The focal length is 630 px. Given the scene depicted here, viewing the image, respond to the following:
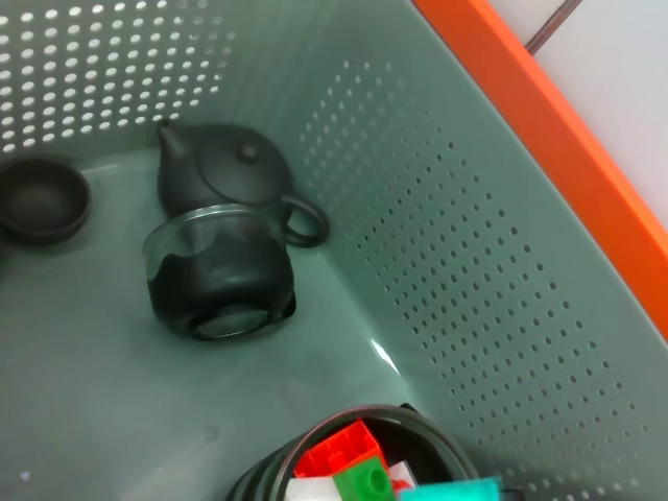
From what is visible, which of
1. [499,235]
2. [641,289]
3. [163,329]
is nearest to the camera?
[641,289]

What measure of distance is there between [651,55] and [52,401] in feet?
1.006

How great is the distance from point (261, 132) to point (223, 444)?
0.185 m

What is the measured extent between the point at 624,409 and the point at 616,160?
10.9cm

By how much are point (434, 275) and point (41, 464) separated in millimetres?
213

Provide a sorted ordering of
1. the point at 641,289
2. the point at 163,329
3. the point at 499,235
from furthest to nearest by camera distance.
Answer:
the point at 163,329, the point at 499,235, the point at 641,289

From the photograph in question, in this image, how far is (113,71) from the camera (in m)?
0.321

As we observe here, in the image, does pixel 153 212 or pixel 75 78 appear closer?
pixel 75 78

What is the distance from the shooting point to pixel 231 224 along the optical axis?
31.7cm

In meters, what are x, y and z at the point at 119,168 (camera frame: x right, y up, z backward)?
(-0.131, 0.050, -0.378)

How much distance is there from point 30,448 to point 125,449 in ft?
0.138

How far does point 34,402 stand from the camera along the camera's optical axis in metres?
0.305

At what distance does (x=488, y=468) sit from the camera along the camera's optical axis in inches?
14.11

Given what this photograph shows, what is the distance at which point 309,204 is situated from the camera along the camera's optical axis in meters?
0.383

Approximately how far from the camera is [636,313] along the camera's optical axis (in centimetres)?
26.1

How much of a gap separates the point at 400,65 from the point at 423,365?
6.81 inches

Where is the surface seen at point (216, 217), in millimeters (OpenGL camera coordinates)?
(-62, 17, -317)

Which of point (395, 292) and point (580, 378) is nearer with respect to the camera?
point (580, 378)

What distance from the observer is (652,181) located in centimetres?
26.3

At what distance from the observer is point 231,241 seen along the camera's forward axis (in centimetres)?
31.2

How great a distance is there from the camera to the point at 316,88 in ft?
1.174

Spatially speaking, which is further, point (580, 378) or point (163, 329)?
point (163, 329)

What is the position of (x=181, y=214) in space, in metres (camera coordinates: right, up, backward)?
(-0.086, 0.020, -0.343)
